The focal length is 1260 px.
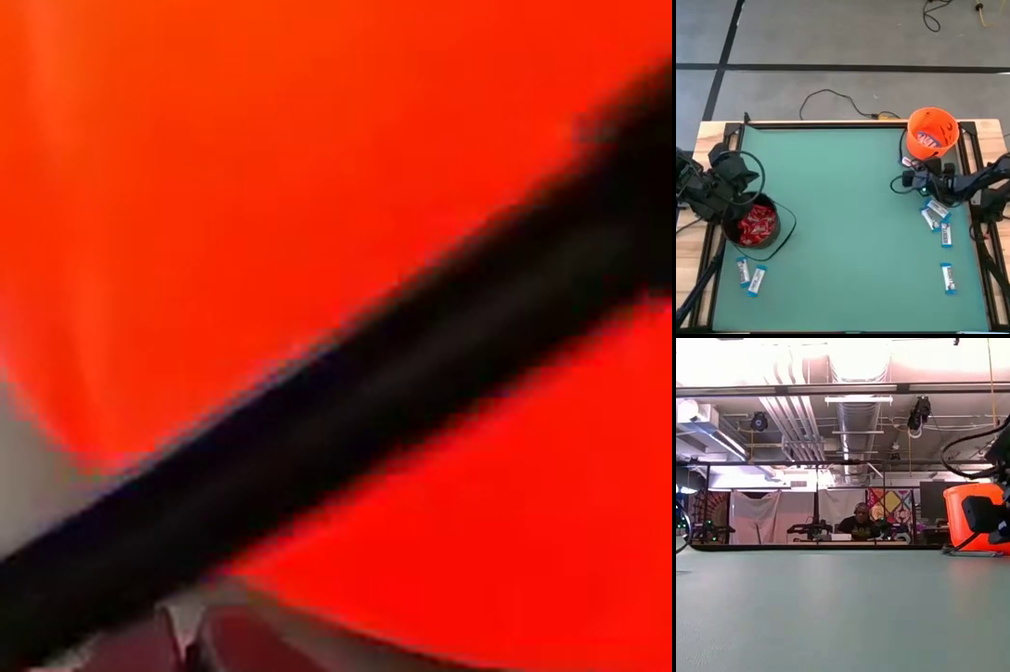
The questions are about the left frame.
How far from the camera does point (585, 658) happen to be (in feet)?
0.417

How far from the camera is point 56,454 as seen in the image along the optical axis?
0.160m

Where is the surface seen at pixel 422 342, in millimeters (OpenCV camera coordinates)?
(4, 0, 57)

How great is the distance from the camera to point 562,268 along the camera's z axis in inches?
2.12

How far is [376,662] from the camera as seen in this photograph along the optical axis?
0.473 feet

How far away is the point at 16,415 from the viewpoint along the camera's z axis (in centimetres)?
16.4

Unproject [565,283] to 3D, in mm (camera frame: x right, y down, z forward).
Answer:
(9, -2, 54)

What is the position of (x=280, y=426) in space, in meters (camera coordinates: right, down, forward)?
(-0.003, 0.004, 0.060)

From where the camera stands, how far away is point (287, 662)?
93 mm

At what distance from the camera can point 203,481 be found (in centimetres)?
6.2

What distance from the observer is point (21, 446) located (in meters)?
0.160

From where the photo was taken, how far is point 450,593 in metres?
0.123
